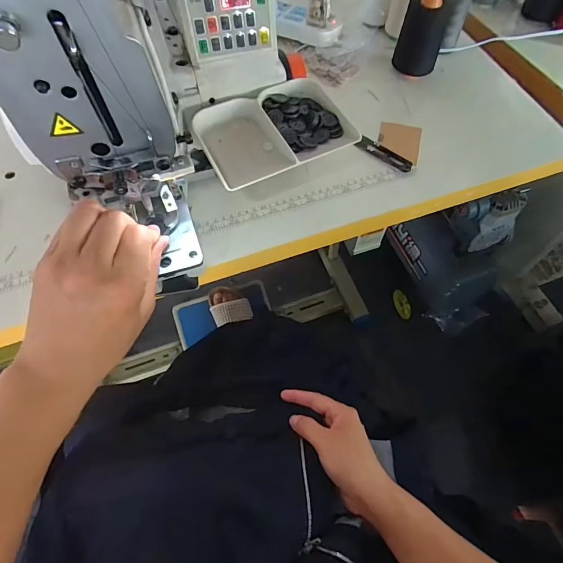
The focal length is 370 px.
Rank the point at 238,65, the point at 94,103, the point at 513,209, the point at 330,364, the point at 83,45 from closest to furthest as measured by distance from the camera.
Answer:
the point at 83,45, the point at 94,103, the point at 238,65, the point at 330,364, the point at 513,209

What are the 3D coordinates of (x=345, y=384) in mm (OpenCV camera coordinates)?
(87, 137, 495)

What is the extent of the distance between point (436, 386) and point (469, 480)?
259 mm

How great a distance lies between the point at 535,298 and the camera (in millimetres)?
1006

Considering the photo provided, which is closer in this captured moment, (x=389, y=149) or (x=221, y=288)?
(x=389, y=149)

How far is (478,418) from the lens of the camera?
3.407 feet

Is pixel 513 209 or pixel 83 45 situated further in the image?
pixel 513 209

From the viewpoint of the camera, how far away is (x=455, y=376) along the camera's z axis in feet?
3.614

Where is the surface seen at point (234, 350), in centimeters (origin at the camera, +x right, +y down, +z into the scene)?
(-6.8, 10.1, 55.5)

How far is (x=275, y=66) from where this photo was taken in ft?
1.331

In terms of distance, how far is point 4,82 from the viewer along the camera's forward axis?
161mm

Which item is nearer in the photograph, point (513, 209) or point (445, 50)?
point (445, 50)

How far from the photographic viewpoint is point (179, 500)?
1.260 ft

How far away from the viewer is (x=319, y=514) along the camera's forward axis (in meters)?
0.340

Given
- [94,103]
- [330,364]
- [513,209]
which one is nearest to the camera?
[94,103]

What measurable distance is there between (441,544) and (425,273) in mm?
783

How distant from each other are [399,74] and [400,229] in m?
0.545

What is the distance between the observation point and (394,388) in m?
1.251

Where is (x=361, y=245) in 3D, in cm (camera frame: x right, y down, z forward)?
(14.9, -6.7, 66.8)

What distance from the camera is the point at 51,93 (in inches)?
6.79

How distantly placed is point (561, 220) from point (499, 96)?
50.0 cm

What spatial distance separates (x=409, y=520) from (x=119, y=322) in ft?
0.955

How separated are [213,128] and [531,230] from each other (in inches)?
35.88
